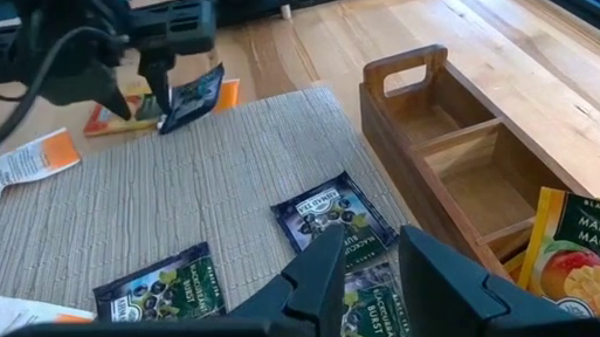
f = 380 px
* **the wooden box located at (468, 173) width estimate:** 8.9 centimetres
* **sensor-to-wooden box located at (468, 173) distance:** 27.2 centimetres
* **the black packet located at (172, 290) camera range:** 24.6 centimetres
